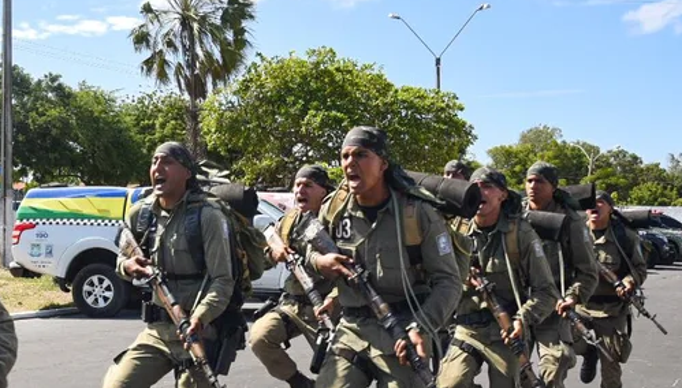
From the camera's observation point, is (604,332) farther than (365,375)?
Yes

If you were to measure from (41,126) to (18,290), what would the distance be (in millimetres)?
33061

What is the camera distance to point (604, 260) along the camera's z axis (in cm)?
756

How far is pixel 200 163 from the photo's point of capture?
508cm

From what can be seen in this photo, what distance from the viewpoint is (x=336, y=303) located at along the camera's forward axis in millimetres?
5206

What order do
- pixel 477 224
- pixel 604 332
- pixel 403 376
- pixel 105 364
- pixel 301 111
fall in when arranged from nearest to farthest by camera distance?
pixel 403 376 → pixel 477 224 → pixel 604 332 → pixel 105 364 → pixel 301 111

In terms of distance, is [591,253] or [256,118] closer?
[591,253]

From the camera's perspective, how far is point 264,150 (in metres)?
27.4

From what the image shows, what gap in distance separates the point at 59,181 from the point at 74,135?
253cm

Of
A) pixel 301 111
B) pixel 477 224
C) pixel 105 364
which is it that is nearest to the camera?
pixel 477 224

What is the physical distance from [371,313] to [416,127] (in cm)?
2342

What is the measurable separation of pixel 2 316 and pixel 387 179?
2.08 meters

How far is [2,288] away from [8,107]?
161 inches

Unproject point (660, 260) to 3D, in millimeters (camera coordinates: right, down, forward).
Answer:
(10607, 2269, 31523)

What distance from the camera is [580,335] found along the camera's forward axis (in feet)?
23.7

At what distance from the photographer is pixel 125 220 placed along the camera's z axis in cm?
510

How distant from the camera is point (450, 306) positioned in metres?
4.27

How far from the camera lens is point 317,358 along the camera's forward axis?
557 cm

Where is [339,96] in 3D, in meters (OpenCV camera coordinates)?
(-0.08, -2.83, 26.98)

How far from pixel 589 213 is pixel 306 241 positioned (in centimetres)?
432

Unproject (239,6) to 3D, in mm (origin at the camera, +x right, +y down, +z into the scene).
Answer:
(-3101, -5682, 27945)

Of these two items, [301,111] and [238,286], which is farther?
[301,111]

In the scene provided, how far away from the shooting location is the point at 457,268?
4393 millimetres
